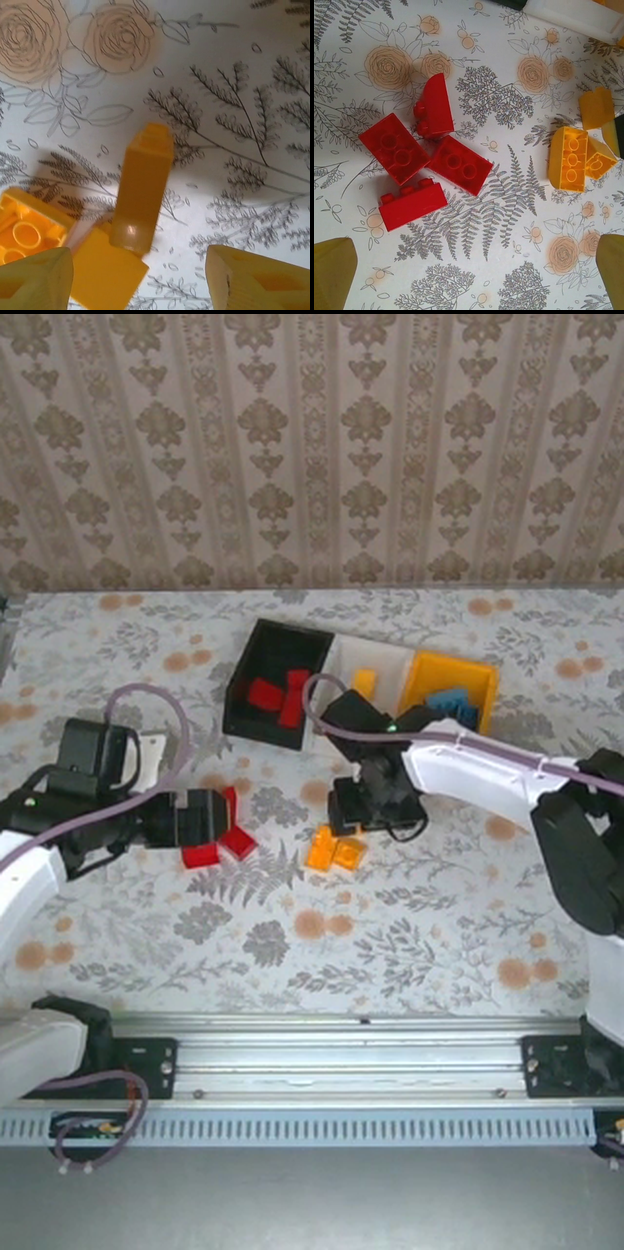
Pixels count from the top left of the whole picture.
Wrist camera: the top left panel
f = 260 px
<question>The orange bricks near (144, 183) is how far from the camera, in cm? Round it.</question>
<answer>Roughly 9 cm.</answer>
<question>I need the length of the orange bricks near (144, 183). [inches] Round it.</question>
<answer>Roughly 2 in.</answer>
